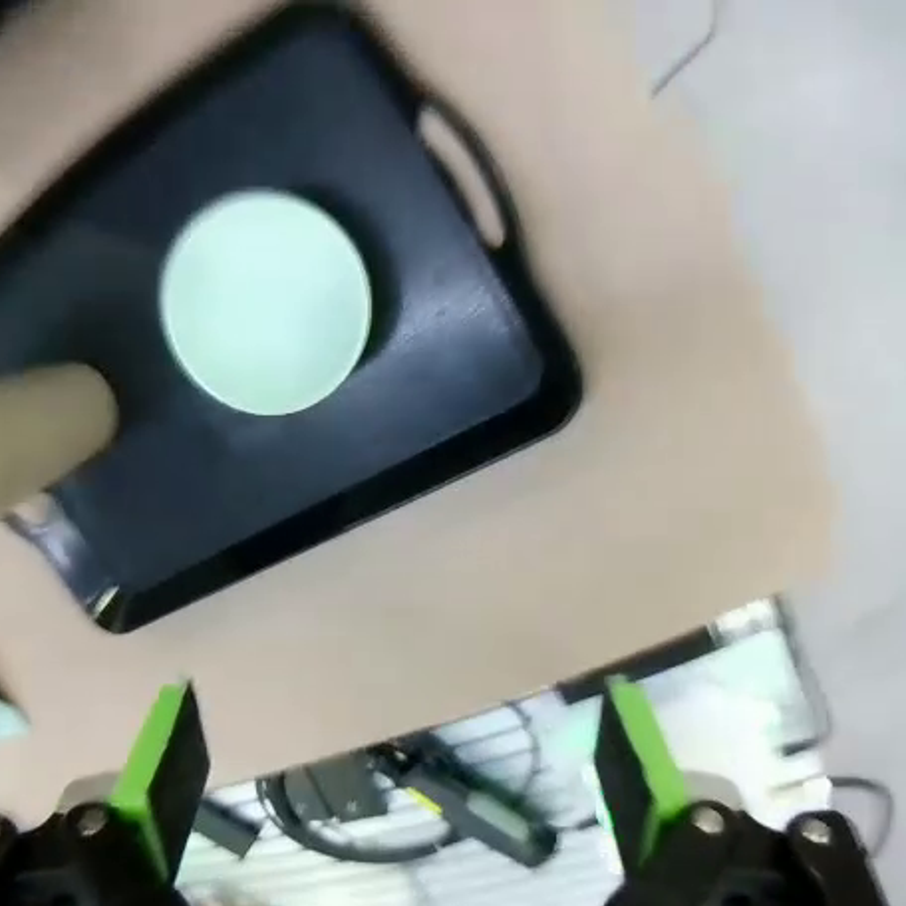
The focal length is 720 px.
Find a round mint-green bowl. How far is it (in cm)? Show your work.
Pixel: (265, 279)
Opposite edges: (265, 191), (265, 414)
Apparent span = 414 - 191 = 223 px
Actual span ~ 11.6 cm
Depth = focal length * actual span / apparent span = 720 * 11.6 / 223 = 37.5 cm
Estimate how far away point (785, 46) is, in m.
0.451
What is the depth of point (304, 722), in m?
0.519
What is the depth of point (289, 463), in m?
0.443
